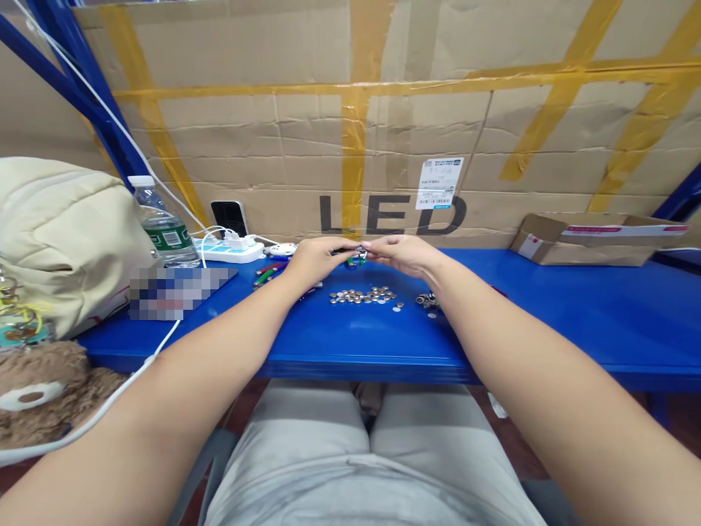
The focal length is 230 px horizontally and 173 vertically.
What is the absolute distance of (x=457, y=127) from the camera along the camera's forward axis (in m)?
0.428

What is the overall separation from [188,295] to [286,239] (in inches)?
10.77

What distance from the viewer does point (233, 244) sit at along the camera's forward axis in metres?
0.482

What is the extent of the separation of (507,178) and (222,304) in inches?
24.18

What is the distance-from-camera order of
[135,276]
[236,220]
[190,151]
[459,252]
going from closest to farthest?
[135,276] → [190,151] → [236,220] → [459,252]

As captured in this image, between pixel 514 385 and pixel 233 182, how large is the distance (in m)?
0.606

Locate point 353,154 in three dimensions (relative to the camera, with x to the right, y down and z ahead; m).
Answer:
(0.005, -0.283, 0.455)

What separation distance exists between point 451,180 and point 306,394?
0.629 metres

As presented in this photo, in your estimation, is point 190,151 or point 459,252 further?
point 459,252

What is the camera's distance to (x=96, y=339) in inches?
10.07

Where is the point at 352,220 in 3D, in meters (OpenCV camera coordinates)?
(0.003, -0.133, 0.548)

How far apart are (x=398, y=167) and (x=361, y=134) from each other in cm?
10.7

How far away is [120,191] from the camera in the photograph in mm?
314

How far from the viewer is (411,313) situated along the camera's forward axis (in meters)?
0.338

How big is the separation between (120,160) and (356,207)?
1.605 ft

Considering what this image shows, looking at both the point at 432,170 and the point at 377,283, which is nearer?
the point at 377,283

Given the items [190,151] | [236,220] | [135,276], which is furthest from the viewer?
[236,220]

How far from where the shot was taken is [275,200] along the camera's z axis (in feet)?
1.690

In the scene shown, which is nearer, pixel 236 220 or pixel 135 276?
pixel 135 276

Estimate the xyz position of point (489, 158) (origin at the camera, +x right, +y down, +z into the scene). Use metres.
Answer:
(0.264, -0.264, 0.463)

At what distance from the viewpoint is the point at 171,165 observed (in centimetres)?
45.5

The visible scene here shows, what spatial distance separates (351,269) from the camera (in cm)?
47.0

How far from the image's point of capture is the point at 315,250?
1.007 feet
